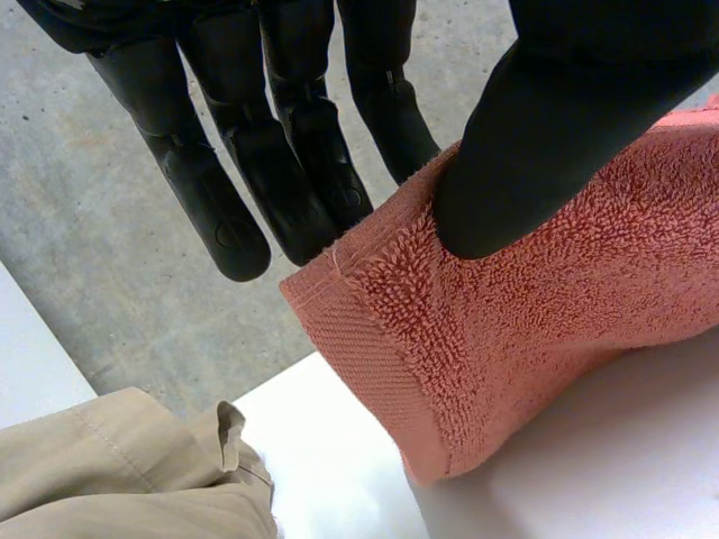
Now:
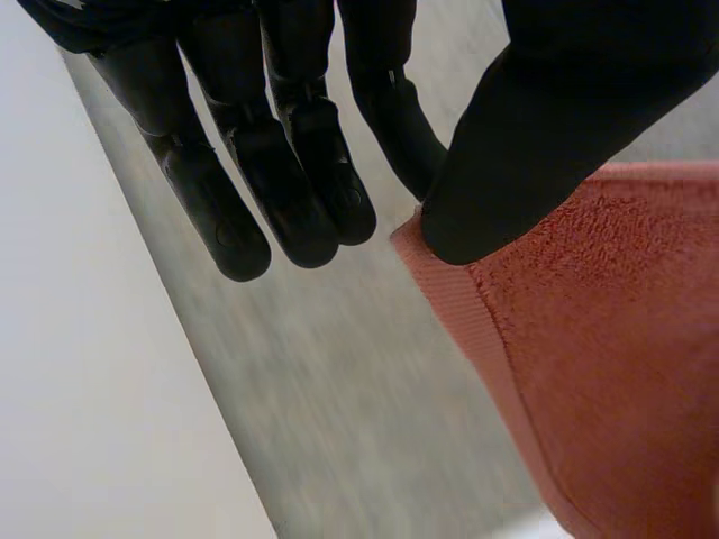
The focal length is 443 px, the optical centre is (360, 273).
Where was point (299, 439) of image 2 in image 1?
[108, 309]
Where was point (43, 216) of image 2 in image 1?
out of view
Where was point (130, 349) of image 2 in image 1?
out of view
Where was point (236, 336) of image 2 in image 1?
[31, 218]
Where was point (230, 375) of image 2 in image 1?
[30, 256]
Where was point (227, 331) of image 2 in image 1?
[20, 214]
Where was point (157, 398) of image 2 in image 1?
out of view
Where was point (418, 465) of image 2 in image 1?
[218, 321]
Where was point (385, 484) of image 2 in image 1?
[191, 339]
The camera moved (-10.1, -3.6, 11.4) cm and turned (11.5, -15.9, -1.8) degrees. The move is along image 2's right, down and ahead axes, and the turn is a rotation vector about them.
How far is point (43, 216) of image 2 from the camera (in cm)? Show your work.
Same point in image 1: out of view, so can't triangulate
Depth: about 48.6 cm
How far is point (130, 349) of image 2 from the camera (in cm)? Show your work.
Same point in image 1: out of view, so can't triangulate
Depth: about 48.4 cm
